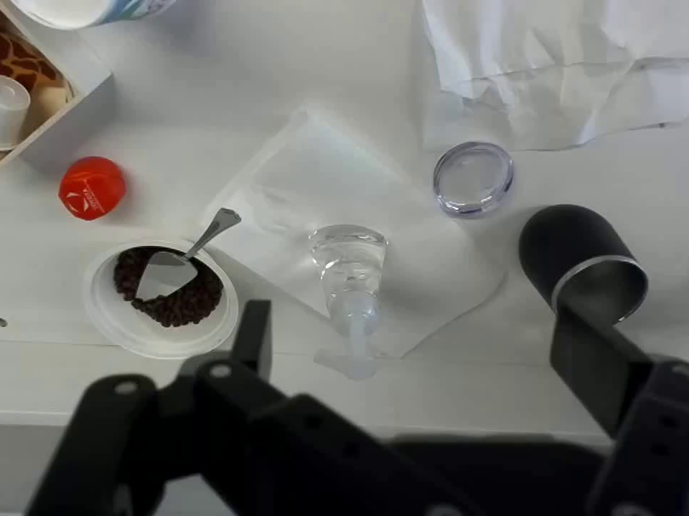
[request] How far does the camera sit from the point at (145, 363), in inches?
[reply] 24.1
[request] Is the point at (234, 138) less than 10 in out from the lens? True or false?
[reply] false
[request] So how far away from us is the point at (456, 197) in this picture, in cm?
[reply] 53.0
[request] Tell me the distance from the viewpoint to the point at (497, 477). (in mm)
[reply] 88
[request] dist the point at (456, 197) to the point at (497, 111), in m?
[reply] 0.089
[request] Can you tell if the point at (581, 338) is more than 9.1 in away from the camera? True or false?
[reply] false
